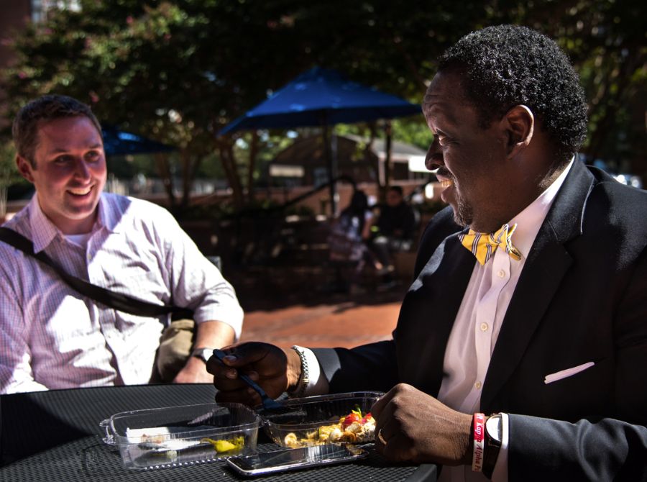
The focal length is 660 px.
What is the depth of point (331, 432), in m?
1.55
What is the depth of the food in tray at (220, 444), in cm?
152.6
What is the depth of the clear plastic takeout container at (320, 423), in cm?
164.3
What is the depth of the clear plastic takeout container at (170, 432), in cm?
151.0
